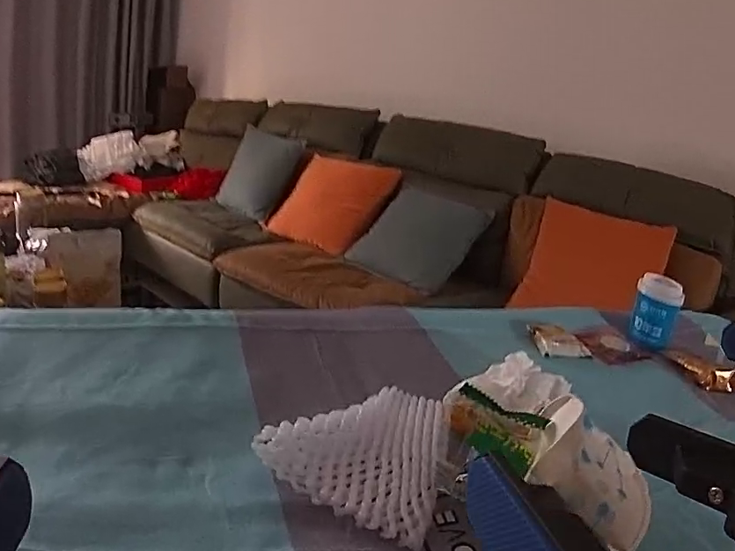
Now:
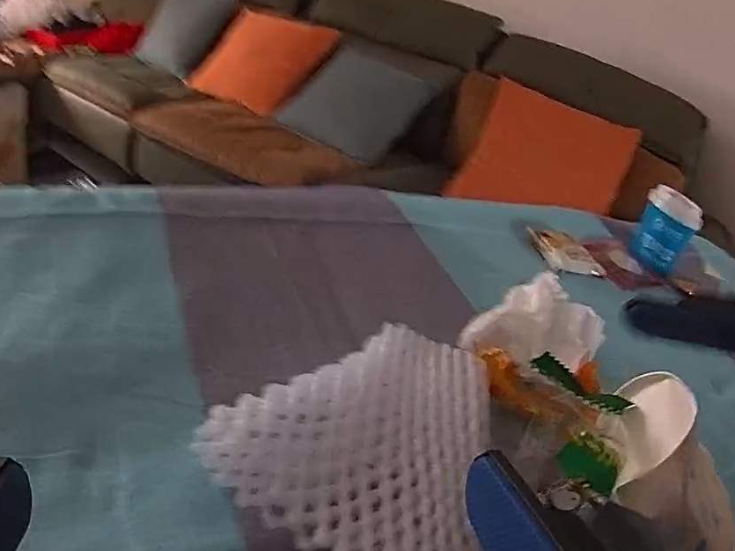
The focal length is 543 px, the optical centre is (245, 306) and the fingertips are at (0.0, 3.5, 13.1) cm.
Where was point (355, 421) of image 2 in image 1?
[354, 437]
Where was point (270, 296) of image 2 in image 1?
[311, 377]
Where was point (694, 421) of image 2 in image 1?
[580, 417]
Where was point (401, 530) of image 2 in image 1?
[378, 495]
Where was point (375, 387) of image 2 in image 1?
[369, 420]
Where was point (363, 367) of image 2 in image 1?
[362, 410]
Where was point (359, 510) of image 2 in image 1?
[351, 482]
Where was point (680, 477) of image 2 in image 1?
[571, 456]
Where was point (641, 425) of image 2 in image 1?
[553, 431]
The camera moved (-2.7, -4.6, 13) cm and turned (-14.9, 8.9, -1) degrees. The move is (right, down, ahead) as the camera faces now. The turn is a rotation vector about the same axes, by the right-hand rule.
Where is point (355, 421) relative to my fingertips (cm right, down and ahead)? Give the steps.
Same point in image 1: (354, 437)
Lens distortion: small
Corrected for the turn = (354, 437) rotated by (14.9, -8.9, 1) degrees = (265, 293)
Shift in y = 293 − 421 = -128 px
Pixels from centre = 293 − 306 = -13 px
Depth = (focal length × move down − pixels from centre × move ahead) / shift = (543 × (-4.6) − (-13) × 13) / (-128) = (-2497.8 − (-169)) / (-128) = -2328.8 / (-128) = 18.2 cm
Right of the camera ≈ 3.8 cm
Down from the camera ≈ 4.0 cm
Offset = (right, down, depth) − fingertips = (3.8, 4.0, 18.2) − (0.0, 3.5, 13.1) = (3.8, 0.5, 5.1) cm
Is that point where the fingertips would close? no
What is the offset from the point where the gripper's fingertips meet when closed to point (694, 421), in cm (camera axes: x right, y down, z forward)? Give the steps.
Same point in image 1: (580, 417)
Lens distortion: too large to triangulate
Estimated depth ≈ 13.9 cm
Right of the camera ≈ 15.8 cm
Down from the camera ≈ 4.1 cm
Offset = (right, down, depth) − fingertips = (15.8, 4.1, 13.9) − (0.0, 3.5, 13.1) = (15.8, 0.6, 0.8) cm
Is that point where the fingertips would close? no
